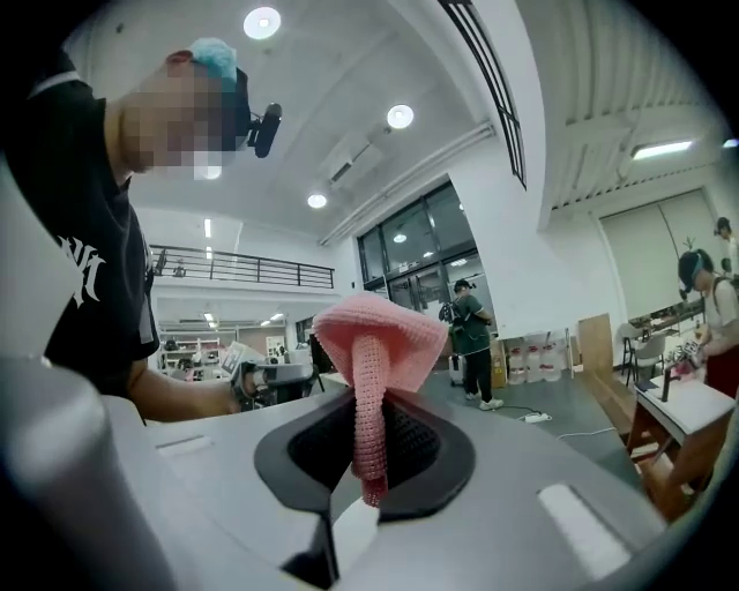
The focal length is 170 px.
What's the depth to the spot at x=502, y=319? ~2.68 m
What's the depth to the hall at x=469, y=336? ~1.94 m
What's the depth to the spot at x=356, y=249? ~5.70 m
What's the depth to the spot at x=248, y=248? ~4.57 m
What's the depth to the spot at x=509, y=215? ~2.55 m
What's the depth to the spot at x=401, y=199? ~4.17 m
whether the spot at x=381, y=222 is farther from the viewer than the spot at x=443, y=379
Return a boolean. true
